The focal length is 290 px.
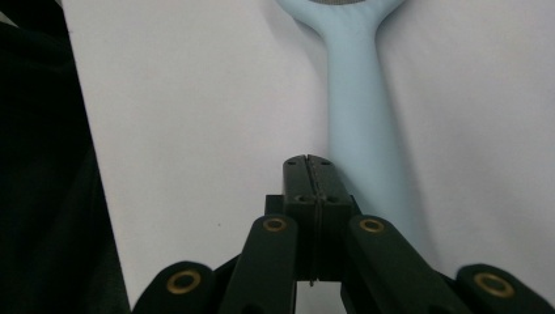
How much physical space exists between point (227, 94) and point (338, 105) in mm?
65

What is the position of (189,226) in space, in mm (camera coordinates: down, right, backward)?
(33, -42, -134)

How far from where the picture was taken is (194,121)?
0.148 meters

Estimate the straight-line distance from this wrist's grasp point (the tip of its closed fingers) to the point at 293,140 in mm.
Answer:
25

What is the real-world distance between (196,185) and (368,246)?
0.318 ft

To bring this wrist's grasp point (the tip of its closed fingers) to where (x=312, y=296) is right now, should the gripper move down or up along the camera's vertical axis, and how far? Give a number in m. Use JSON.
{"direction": "down", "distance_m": 0.041}

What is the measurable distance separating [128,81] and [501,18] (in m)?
0.191

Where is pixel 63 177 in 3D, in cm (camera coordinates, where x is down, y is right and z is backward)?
(1.6, -16.2, -21.4)

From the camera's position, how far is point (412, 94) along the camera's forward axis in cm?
12.6

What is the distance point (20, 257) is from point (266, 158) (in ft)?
0.650

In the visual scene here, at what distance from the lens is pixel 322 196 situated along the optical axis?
7.6 centimetres

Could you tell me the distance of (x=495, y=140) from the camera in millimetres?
114

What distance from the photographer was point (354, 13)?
4.87 inches

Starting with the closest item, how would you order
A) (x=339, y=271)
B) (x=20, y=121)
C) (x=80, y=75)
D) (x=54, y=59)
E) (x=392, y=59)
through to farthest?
1. (x=339, y=271)
2. (x=392, y=59)
3. (x=80, y=75)
4. (x=20, y=121)
5. (x=54, y=59)

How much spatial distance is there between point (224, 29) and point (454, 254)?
0.506 feet

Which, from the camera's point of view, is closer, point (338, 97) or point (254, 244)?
point (254, 244)

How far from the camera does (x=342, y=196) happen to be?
77 mm

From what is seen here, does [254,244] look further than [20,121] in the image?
No

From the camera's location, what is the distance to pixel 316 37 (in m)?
0.144

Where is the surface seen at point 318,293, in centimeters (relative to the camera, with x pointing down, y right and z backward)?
(4.6, 1.4, -9.5)

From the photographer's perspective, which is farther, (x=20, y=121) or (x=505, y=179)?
(x=20, y=121)

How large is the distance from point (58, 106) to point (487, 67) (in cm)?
29.9

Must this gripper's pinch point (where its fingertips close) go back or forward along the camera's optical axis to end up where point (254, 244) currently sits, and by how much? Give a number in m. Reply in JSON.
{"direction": "back", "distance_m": 0.050}

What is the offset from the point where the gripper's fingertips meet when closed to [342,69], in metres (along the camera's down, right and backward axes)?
(-0.041, 0.017, 0.000)

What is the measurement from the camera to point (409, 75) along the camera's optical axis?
0.129 meters

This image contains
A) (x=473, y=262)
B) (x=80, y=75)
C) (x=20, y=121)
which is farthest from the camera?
(x=20, y=121)

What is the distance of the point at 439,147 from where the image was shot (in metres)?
0.118
